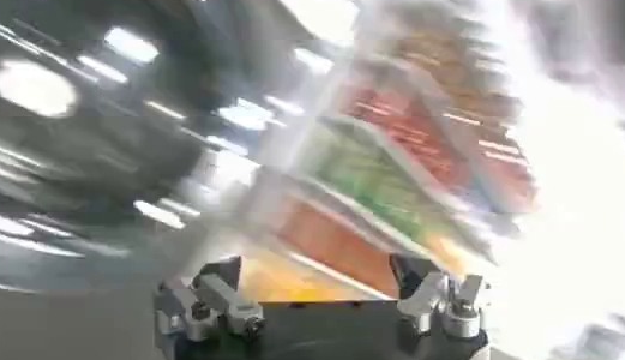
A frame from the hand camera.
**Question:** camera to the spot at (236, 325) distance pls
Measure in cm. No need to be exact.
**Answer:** Somewhere near 13 cm.

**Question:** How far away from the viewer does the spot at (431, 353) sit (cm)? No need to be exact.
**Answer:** Somewhere near 13 cm.

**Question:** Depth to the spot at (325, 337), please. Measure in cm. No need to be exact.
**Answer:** Estimated at 14 cm.

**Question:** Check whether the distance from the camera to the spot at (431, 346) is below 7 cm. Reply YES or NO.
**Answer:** NO.

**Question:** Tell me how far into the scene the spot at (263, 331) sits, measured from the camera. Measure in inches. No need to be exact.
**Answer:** I'd say 5 in.

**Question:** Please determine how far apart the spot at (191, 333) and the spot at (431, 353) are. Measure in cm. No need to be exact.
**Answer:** ~8 cm

